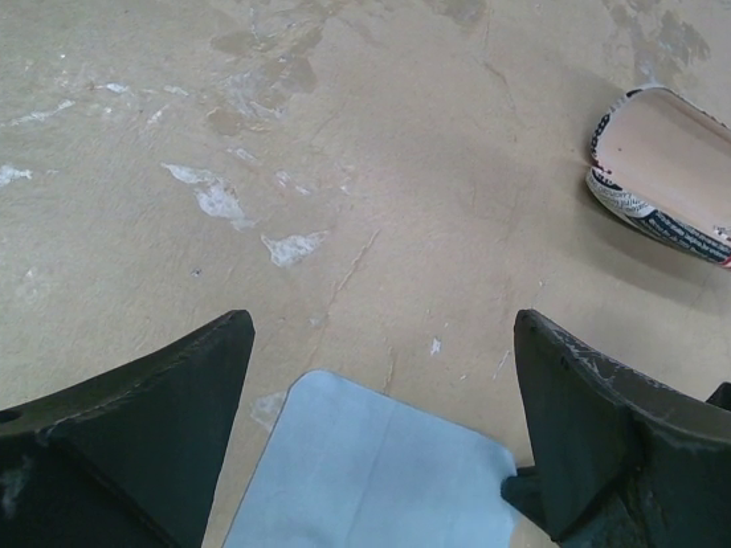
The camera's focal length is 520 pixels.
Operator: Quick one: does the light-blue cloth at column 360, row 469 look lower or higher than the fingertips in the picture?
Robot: lower
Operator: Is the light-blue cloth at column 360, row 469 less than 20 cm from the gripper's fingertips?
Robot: yes
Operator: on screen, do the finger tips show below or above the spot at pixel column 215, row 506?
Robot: above
